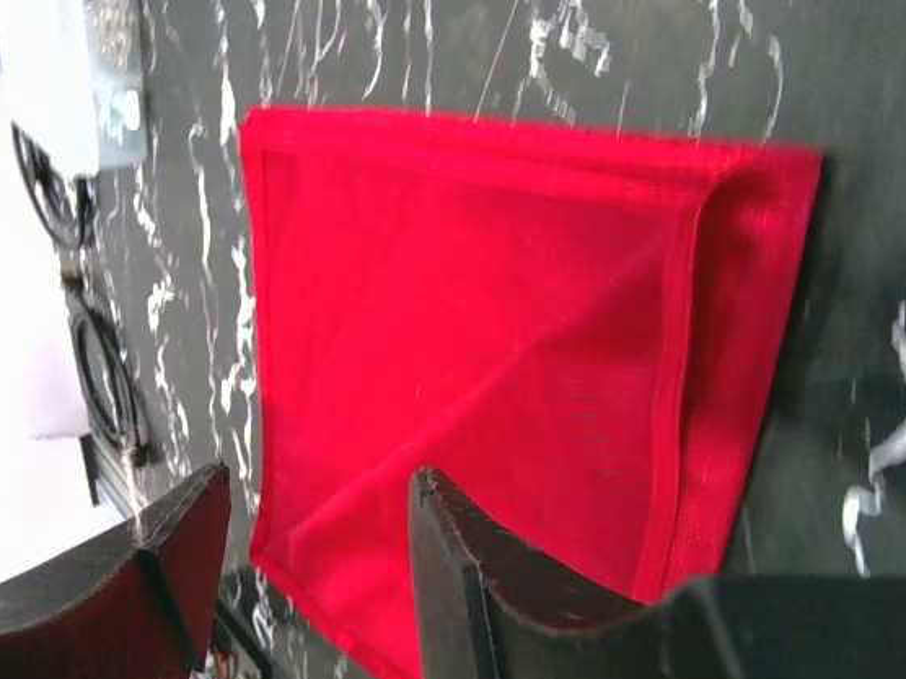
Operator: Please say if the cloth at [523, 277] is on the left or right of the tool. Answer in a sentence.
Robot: To grasp the cloth at [523, 277], the jaws have to slide right.
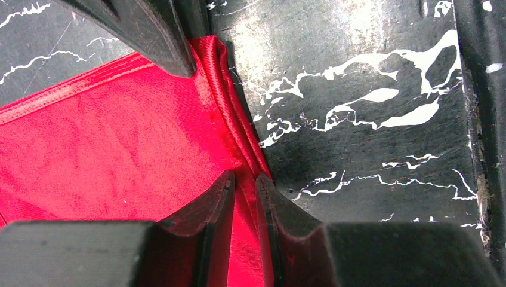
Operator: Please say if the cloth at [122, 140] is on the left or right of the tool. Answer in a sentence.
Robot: To grasp the cloth at [122, 140], the jaws have to slide left.
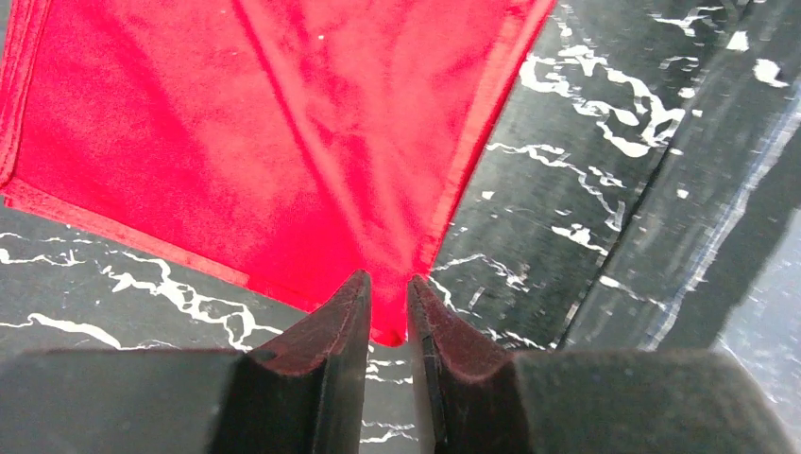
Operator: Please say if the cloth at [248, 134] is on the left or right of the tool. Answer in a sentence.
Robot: To grasp the cloth at [248, 134], the jaws have to slide left.
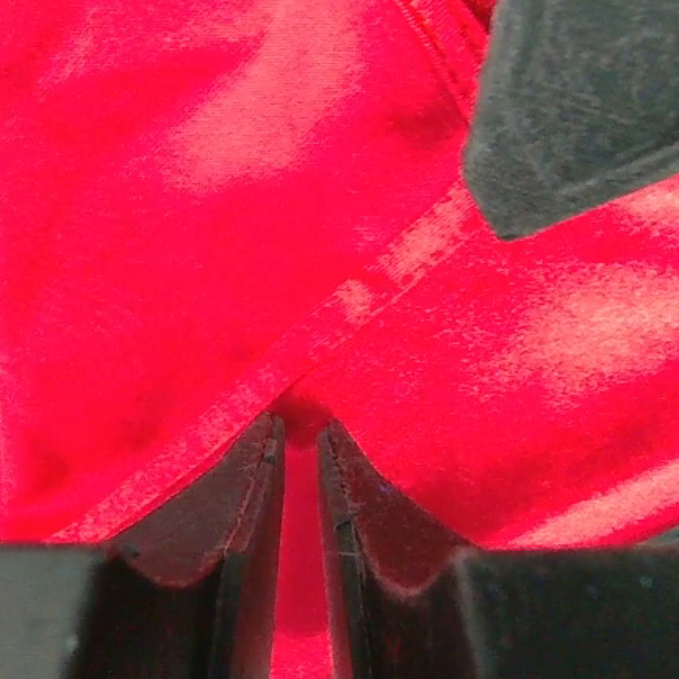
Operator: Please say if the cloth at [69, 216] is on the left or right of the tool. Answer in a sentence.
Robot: To grasp the cloth at [69, 216], the jaws have to slide left.
